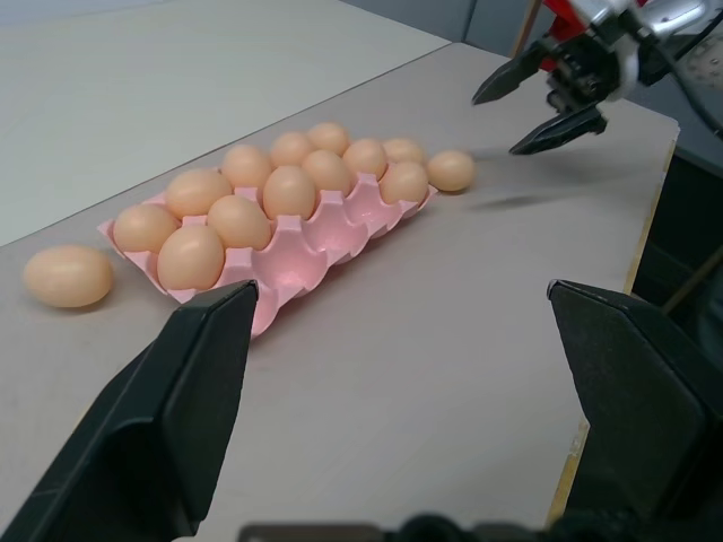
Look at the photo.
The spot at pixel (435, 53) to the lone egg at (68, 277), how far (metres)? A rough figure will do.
Close to 0.66 metres.
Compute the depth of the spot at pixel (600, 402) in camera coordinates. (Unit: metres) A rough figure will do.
Around 0.08 metres.
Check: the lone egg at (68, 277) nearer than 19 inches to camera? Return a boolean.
true
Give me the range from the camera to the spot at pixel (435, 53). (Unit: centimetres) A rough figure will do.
The spot at pixel (435, 53) sits about 72 centimetres away.
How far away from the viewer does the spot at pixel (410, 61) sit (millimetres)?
679 millimetres from the camera.
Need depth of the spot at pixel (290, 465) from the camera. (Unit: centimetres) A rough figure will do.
Estimated at 22 centimetres.
